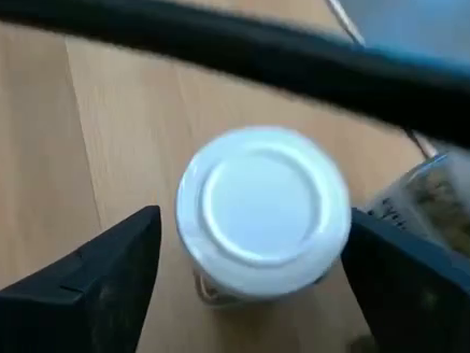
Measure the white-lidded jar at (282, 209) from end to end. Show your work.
True span ≈ 4.6 cm
Edges: (176, 227), (349, 198)
Span in the image = sqrt((349 - 176)^2 + (227 - 198)^2) = 175 px
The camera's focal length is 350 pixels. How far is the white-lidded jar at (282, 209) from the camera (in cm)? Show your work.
Depth = focal length * true span / span in the image = 350 * 4.6 / 175 = 9.2 cm
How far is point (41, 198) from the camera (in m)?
0.25
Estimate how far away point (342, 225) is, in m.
0.09
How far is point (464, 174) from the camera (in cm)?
9.9
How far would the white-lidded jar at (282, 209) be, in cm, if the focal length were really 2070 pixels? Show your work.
Depth = focal length * true span / span in the image = 2070 * 4.6 / 175 = 54.4 cm
